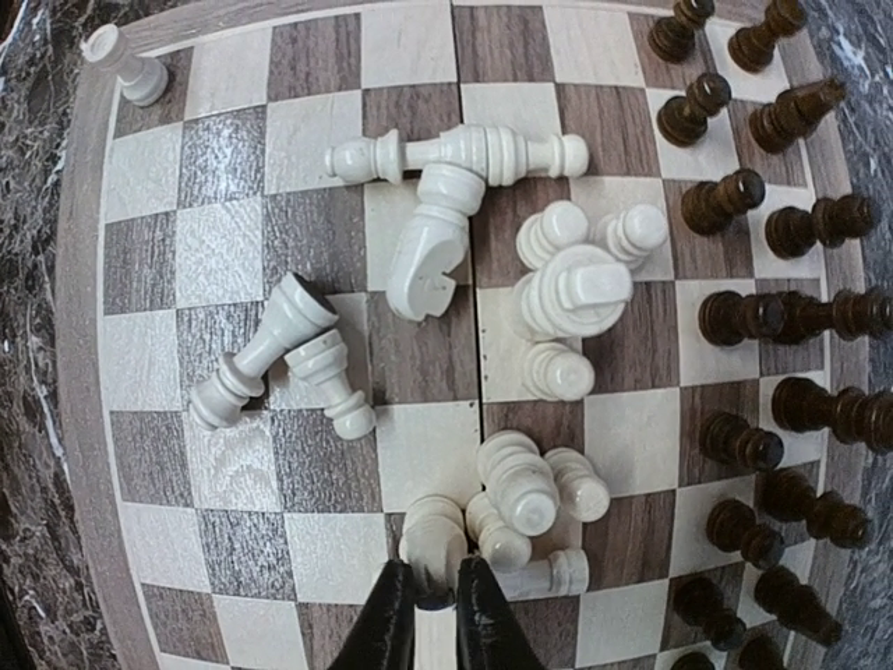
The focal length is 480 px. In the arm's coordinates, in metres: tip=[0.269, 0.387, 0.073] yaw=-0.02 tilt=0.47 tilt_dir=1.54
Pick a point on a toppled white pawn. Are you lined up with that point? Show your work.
Toppled white pawn: pixel (144, 77)
Where the gripper would land: (435, 525)
Gap right in the picture: about -0.094 m
Gap up in the picture: about 0.136 m
Picture right, in the arm's axes = (cos(yaw), sin(yaw)) = (cos(-0.02), sin(-0.02)) = (1.000, -0.020)
Picture up, in the arm's axes = (-sin(yaw), cos(yaw)) = (0.020, 1.000)
Move = gap right * picture right + gap up * picture up = -0.094 * (1.000, -0.020) + 0.136 * (0.020, 1.000) = (-0.091, 0.138) m
Goal = tip + move = (0.269, 0.387) + (-0.091, 0.138) = (0.178, 0.525) m
Distance to move = sqrt((-0.091)^2 + 0.138^2) = 0.165 m
Lined up (within 0.02 m)? 0.165 >= 0.02, so no
